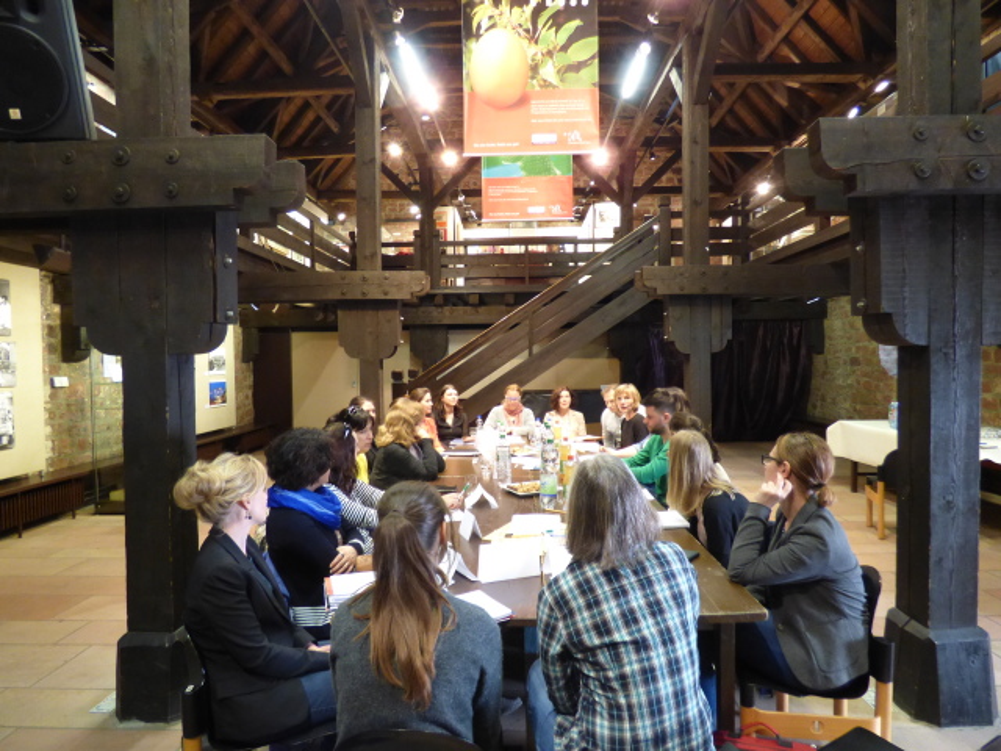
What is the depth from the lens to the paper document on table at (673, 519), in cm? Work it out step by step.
Edges: (658, 521), (687, 520)
Real size across the view ≈ 13.1 cm
Size in pixels = √((687 - 658)² + (521 - 520)²) = 29 px
Focal length ≈ 670 px
Depth = focal length · real size / size in pixels = 670 · 13.1 / 29 = 302.7 cm
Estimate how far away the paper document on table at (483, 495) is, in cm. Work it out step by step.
Edges: (464, 505), (498, 505)
Real size across the view ≈ 17.8 cm
Size in pixels = 498 - 464 = 34 px
Depth = focal length · real size / size in pixels = 670 · 17.8 / 34 = 350.8 cm
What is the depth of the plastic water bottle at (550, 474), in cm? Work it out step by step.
Edges: (551, 432), (547, 509)
Real size across the view ≈ 38.9 cm
Size in pixels = √((551 - 547)² + (509 - 432)²) = 77 px
Depth = focal length · real size / size in pixels = 670 · 38.9 / 77 = 338.5 cm
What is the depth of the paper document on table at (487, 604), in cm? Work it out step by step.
Edges: (464, 592), (510, 619)
Real size across the view ≈ 16.6 cm
Size in pixels = √((510 - 464)² + (619 - 592)²) = 53 px
Depth = focal length · real size / size in pixels = 670 · 16.6 / 53 = 209.8 cm
